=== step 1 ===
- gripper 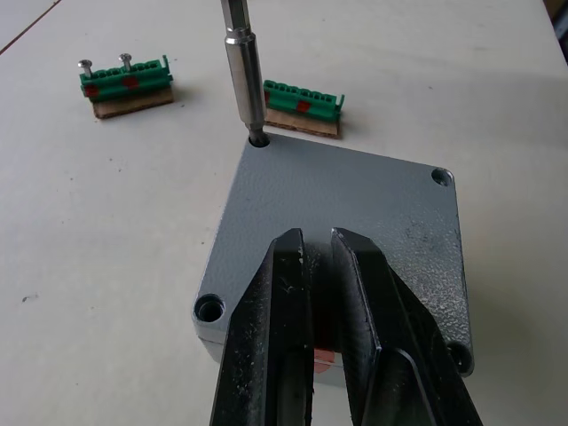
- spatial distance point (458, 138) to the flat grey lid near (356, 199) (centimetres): 14.4
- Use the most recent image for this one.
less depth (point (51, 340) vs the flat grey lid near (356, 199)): flat grey lid near (356, 199)
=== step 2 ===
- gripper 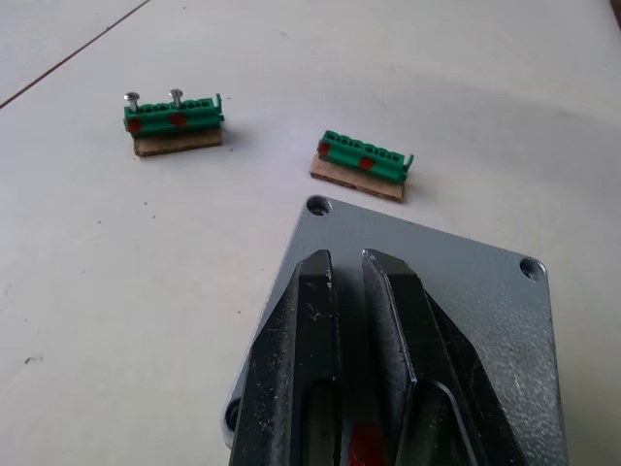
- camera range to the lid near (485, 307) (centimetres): 10.3
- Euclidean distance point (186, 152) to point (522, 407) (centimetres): 18.2
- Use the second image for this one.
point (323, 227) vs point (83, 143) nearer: point (323, 227)
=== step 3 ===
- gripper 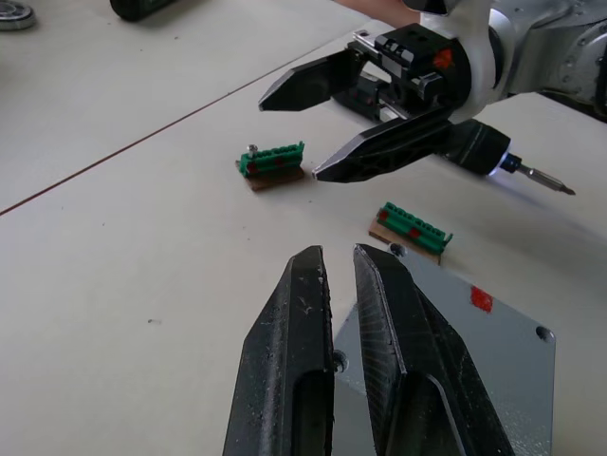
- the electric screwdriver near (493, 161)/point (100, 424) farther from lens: electric screwdriver near (493, 161)
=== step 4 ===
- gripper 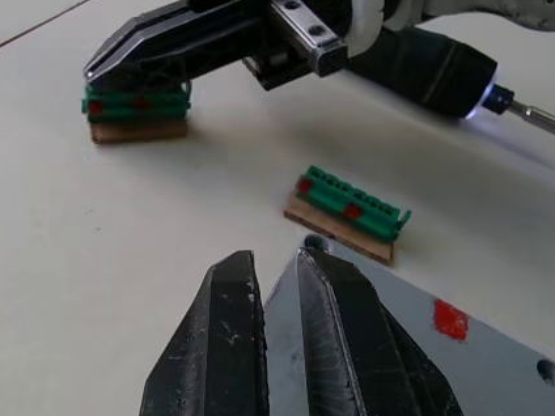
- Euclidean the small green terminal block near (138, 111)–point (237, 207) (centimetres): 6.2
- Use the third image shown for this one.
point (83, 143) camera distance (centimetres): 24.1
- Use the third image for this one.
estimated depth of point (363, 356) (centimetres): 8.1
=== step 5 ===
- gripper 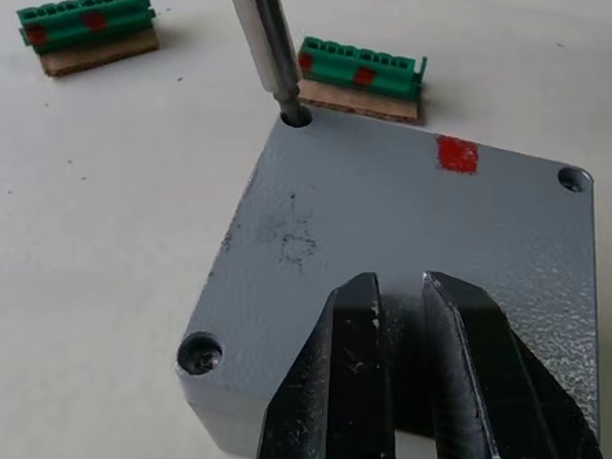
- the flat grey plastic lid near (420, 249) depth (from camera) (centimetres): 10.8
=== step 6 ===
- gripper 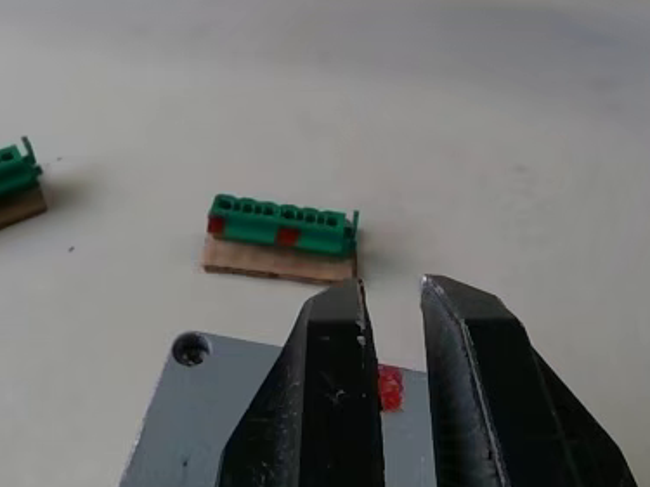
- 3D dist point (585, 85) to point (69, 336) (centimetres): 24.0
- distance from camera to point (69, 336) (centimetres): 20.7
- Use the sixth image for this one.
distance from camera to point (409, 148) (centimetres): 27.1
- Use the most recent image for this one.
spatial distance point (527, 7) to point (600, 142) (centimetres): 10.0
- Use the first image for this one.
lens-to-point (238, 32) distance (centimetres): 9.1
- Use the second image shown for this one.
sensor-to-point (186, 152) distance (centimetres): 20.2
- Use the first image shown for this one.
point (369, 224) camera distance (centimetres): 10.8
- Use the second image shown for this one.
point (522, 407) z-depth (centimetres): 8.7
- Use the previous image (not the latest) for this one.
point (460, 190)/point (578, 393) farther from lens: point (460, 190)
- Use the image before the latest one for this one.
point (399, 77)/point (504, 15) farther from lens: point (504, 15)
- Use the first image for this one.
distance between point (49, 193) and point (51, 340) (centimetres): 7.2
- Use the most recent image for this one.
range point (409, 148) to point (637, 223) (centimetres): 9.0
